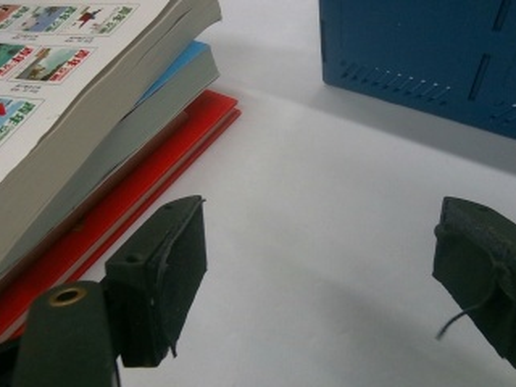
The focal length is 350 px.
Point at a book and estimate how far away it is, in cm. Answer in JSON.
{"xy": [212, 113], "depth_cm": 19.8}
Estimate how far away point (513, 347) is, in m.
0.07
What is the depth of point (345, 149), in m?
0.18
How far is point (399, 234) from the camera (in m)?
0.15
